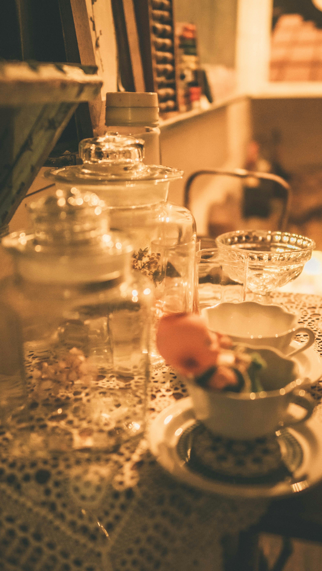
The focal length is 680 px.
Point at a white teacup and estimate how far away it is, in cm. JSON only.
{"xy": [254, 404], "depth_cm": 53.6}
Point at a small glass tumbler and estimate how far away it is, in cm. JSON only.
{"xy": [220, 277], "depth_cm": 83.0}
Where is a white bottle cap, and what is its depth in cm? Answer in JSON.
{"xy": [131, 109], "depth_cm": 80.0}
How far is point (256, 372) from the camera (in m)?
0.57
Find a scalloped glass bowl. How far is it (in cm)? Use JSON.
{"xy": [268, 256], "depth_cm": 78.6}
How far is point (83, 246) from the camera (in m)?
0.55
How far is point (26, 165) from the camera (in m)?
0.62
